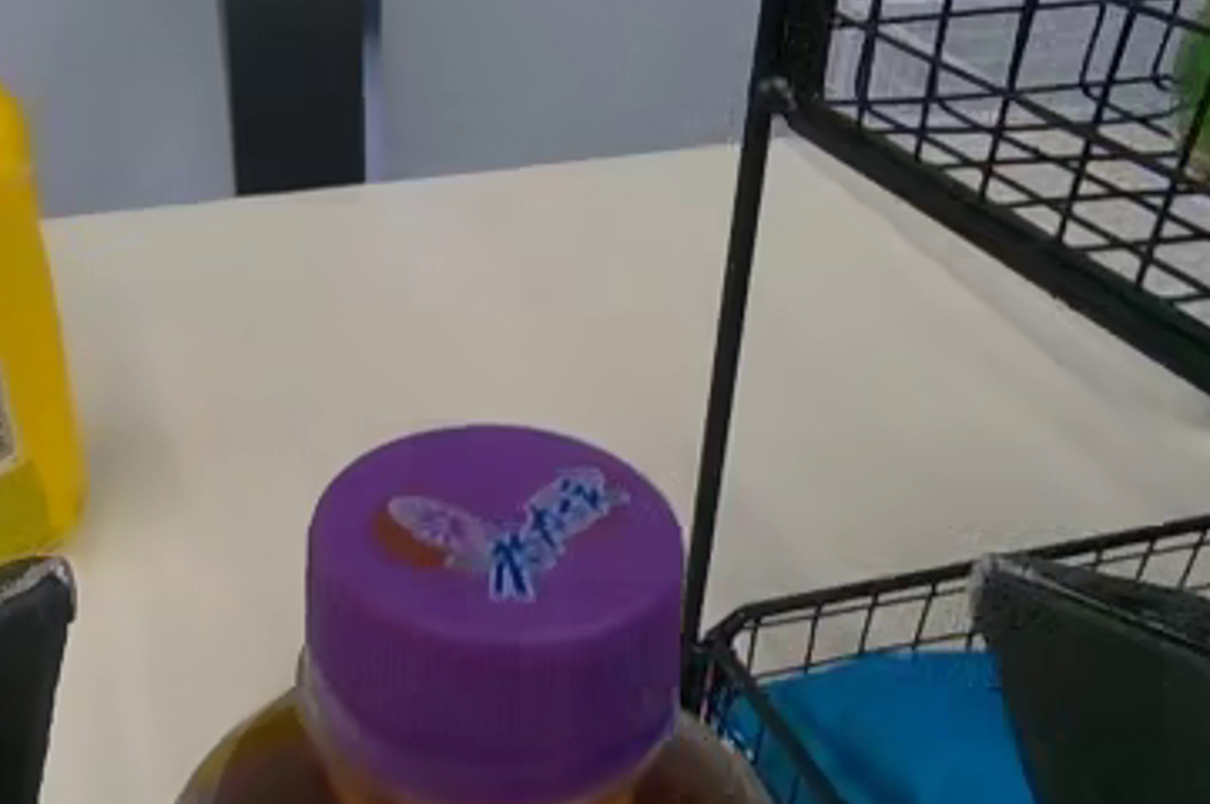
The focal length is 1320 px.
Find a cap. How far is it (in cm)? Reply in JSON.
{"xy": [491, 564], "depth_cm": 9.3}
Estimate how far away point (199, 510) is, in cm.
35.8
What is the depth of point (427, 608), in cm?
9.0
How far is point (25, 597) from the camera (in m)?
0.091
